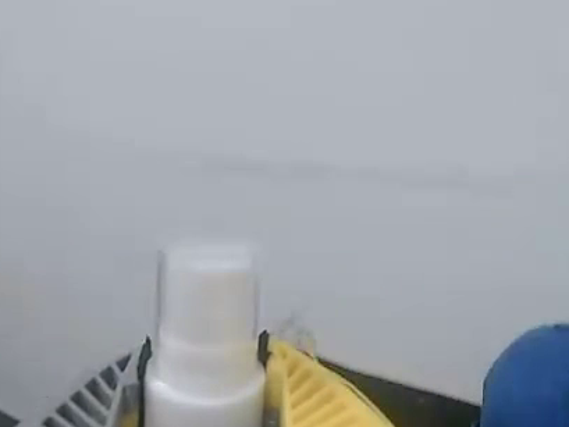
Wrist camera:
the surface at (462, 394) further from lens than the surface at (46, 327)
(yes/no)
no

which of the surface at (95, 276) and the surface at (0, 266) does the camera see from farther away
surface at (0, 266)

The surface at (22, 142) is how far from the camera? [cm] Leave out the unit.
109.1

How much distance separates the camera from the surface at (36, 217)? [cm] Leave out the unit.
110.7

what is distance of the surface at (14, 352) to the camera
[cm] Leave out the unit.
124.6

